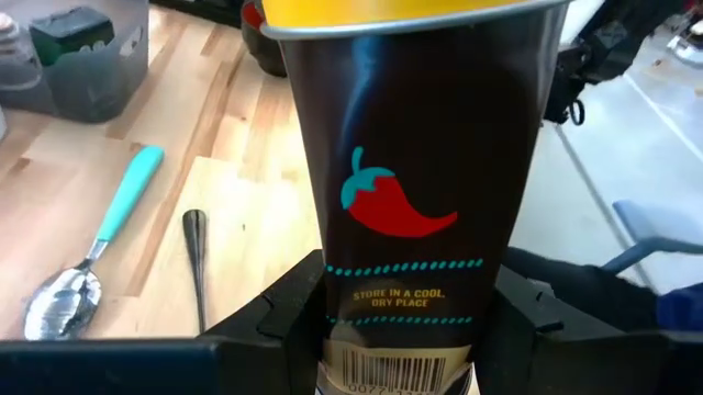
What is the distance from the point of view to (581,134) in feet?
8.946

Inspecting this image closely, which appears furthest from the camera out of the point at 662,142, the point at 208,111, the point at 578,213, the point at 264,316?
the point at 662,142

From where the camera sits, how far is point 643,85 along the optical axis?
3858 millimetres

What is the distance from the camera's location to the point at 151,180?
1.079 feet

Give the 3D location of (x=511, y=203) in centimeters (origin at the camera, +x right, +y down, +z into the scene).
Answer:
(2.8, 0.0, 6.2)

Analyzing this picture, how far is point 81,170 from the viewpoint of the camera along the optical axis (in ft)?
1.023

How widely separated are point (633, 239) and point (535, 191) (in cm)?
146.7

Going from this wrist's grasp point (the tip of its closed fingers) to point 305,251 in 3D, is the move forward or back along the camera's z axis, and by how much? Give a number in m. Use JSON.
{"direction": "forward", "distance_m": 0.223}

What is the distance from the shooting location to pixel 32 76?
0.309 m

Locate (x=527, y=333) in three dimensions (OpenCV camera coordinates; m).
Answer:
(0.031, 0.024, 0.063)

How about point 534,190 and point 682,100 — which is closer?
point 534,190

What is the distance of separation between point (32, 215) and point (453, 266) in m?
0.342

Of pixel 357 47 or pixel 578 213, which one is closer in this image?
pixel 357 47

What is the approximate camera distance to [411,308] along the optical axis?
7.2cm

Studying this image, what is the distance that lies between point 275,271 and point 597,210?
2364 millimetres

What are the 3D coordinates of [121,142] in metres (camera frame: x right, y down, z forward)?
(-0.228, -0.057, 0.345)

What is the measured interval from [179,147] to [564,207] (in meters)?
2.170

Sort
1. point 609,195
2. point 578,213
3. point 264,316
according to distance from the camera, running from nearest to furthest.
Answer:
point 264,316, point 578,213, point 609,195

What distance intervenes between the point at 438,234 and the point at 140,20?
43.1 centimetres

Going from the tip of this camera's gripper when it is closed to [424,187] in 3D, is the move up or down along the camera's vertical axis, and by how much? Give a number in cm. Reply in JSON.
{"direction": "up", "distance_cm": 2.1}

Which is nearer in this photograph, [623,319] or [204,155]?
[204,155]

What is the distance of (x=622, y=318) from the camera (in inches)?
25.51

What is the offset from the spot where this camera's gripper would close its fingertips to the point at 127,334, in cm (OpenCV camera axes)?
(-16.9, 7.4, 13.7)

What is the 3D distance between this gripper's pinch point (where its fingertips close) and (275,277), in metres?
0.218

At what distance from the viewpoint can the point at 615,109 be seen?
325.8 centimetres

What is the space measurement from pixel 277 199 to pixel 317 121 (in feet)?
1.024

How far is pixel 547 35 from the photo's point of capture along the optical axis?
50 mm
